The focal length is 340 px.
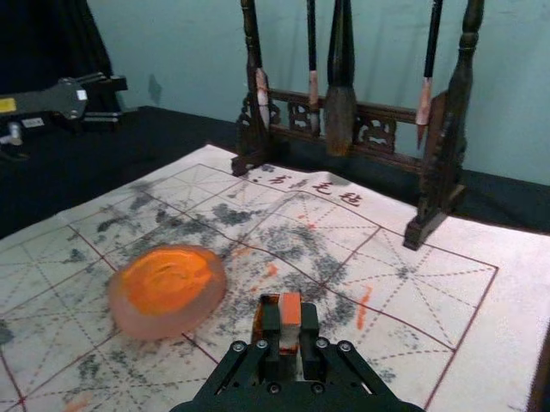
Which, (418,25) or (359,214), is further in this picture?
(418,25)

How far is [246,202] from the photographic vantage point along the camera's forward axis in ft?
1.310

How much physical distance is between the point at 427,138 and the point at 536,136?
15.4cm

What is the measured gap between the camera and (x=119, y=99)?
37.81 inches

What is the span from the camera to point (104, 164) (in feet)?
1.803

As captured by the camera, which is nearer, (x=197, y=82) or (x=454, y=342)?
(x=454, y=342)

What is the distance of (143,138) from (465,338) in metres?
0.602

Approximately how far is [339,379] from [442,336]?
0.136m

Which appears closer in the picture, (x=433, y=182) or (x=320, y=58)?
(x=433, y=182)

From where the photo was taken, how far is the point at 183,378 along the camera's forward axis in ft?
0.713

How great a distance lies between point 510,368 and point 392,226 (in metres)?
0.152

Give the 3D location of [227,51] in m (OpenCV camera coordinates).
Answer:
(-0.081, -0.275, 0.599)

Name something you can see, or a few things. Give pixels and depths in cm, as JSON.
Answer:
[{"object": "paper mat", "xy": [508, 258], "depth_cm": 27.2}, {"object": "orange ink", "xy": [168, 279], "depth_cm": 28.4}]

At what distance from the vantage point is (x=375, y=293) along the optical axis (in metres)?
0.257

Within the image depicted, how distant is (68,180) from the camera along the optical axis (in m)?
0.506

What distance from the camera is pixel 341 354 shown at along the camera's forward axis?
129 millimetres

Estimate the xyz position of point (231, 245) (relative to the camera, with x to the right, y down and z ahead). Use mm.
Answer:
(-40, 39, 332)

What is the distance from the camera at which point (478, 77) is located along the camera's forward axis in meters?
0.360
